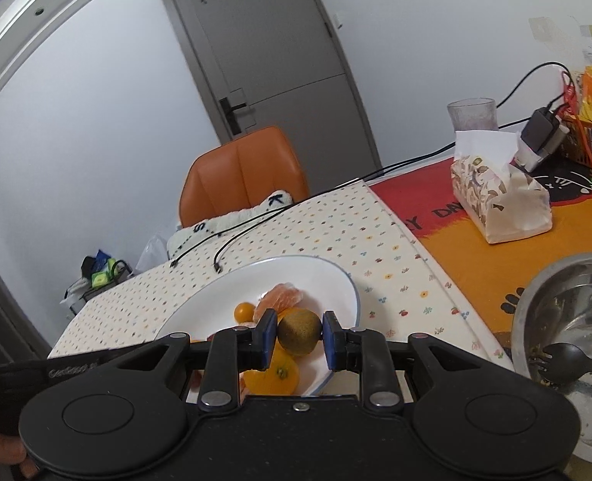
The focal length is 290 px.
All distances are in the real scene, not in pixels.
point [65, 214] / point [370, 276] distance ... 222 centimeters
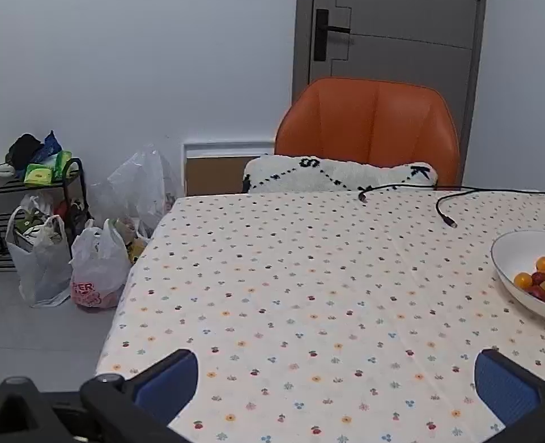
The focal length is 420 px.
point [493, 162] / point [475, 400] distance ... 166 centimeters
